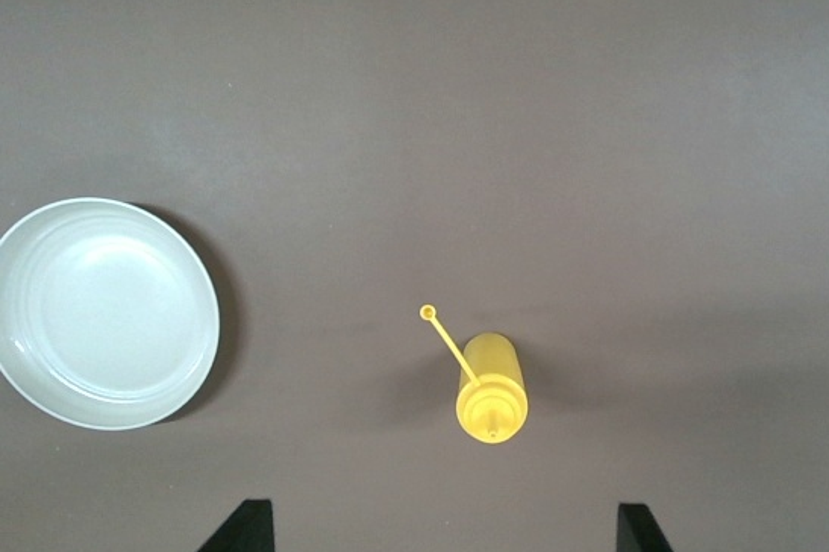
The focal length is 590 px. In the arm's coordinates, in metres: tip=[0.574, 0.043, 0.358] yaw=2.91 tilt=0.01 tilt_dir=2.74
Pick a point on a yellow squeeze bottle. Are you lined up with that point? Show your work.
Yellow squeeze bottle: pixel (493, 402)
Spot straight below the gripper: (469, 323)
Error right in the picture ≈ 0.017 m
Error up in the picture ≈ -0.030 m
Picture right, in the arm's axes = (cos(yaw), sin(yaw)) = (cos(2.91), sin(2.91)) = (-0.973, 0.230)
Picture up, in the arm's axes = (-sin(yaw), cos(yaw)) = (-0.230, -0.973)
Move = error right × picture right + error up × picture up = 0.017 × (-0.973, 0.230) + (-0.030) × (-0.230, -0.973) = (-0.010, 0.033) m
New position = tip + move = (0.574, 0.043) + (-0.010, 0.033) = (0.564, 0.076) m
Distance to move = √((-0.010)² + 0.033²) = 0.034 m
Lined up (within 0.02 m)? 0.034 ≥ 0.02, so no
